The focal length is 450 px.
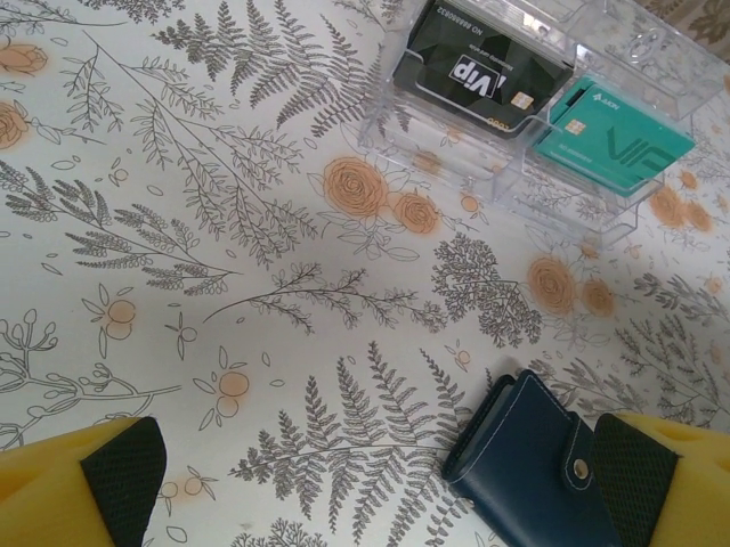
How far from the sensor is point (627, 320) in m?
0.314

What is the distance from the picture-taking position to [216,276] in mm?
213

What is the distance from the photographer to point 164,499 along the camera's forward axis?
0.576 ft

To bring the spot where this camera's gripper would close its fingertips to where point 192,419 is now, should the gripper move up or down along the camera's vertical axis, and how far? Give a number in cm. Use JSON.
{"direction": "down", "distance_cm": 2.8}

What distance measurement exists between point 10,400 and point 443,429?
189 mm

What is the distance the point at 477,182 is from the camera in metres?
0.299

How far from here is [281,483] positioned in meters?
0.194

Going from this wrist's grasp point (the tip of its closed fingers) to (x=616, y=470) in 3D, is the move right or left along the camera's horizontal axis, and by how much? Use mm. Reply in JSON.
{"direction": "right", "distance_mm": 47}

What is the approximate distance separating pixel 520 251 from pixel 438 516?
170 millimetres

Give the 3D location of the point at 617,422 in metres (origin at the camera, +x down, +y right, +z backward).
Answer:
(0.029, 0.049, -0.086)

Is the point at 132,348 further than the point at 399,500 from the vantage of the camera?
No

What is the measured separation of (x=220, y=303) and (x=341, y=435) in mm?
85

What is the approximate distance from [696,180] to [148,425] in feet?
1.621

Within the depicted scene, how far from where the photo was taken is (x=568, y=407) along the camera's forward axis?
0.881 feet

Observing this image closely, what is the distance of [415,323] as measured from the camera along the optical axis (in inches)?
9.71

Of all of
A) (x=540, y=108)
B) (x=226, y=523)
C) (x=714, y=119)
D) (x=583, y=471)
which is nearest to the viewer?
(x=226, y=523)

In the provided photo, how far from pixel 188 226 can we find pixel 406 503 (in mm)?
170

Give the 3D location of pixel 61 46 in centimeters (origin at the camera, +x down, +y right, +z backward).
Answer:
(-11.4, -15.4, -22.0)

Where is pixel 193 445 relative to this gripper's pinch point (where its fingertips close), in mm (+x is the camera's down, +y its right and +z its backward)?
(38, -76, -92)

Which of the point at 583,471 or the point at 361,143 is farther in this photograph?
the point at 361,143

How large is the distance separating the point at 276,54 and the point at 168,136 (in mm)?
91

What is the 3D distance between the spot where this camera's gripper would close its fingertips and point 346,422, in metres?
0.126

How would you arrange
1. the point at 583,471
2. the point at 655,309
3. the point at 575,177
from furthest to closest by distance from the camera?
1. the point at 655,309
2. the point at 575,177
3. the point at 583,471

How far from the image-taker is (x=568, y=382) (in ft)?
0.901

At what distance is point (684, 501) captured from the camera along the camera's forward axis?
68mm

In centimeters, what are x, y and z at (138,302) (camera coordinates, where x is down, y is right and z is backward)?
(1.3, -10.2, -19.6)

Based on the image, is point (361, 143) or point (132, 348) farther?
point (361, 143)
